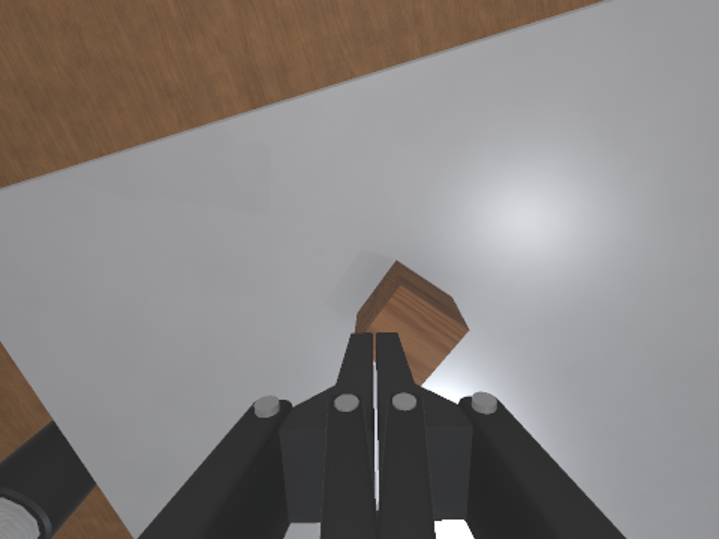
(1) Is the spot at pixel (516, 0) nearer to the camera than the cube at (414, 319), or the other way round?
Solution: cube at (414, 319)
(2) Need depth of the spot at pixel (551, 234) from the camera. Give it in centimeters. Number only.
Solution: 25.5
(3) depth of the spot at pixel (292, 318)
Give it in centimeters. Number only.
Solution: 28.7
